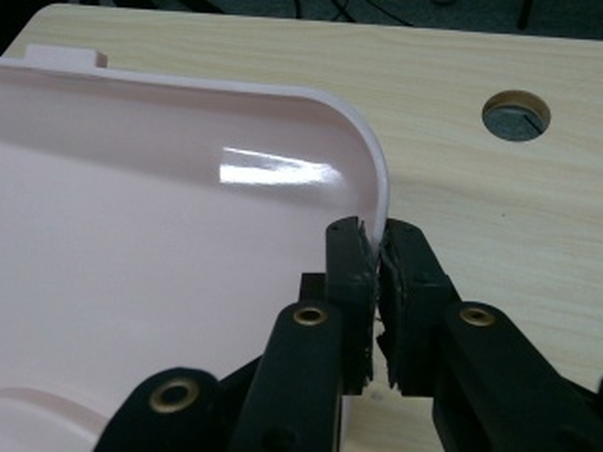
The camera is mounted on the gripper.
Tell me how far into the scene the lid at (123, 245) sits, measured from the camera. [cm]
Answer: I'd say 20.4 cm.
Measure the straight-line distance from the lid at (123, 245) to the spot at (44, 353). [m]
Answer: The distance is about 0.077 m.
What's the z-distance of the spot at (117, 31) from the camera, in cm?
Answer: 46.0 cm or so.
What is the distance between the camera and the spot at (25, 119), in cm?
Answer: Approximately 21.4 cm.
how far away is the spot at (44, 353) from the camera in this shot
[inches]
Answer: 8.8 in.
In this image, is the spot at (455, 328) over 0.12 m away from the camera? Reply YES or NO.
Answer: NO
